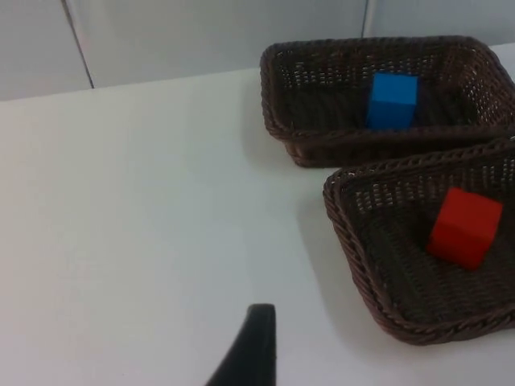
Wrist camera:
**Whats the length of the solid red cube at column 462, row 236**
roughly 6.8 cm

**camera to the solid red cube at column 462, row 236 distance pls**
roughly 45.1 cm

